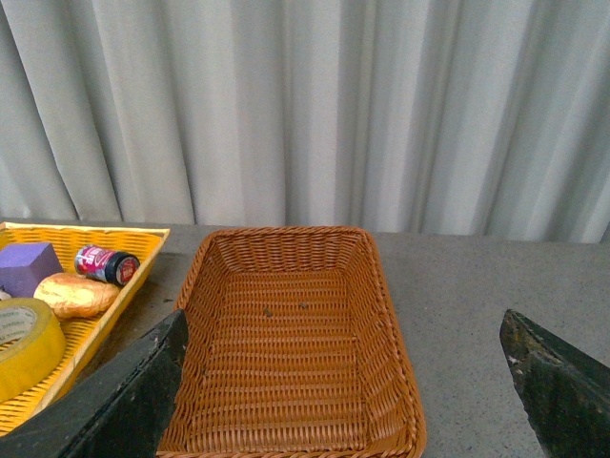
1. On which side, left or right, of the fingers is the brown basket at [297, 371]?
left
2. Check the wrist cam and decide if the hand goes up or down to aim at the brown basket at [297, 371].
down
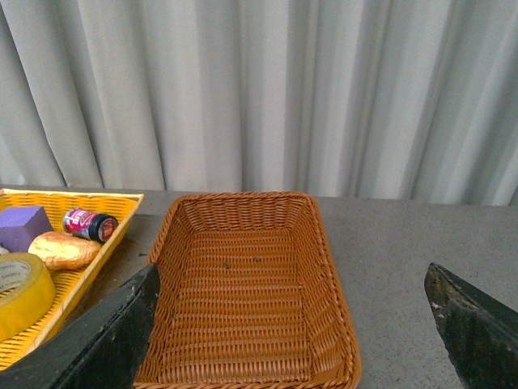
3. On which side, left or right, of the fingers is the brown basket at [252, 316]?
left
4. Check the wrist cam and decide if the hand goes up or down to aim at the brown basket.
down
